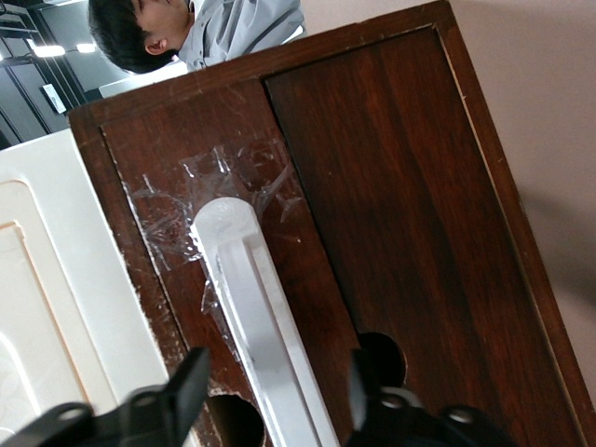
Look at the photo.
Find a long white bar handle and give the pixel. x=252, y=308
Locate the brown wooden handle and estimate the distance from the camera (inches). not visible
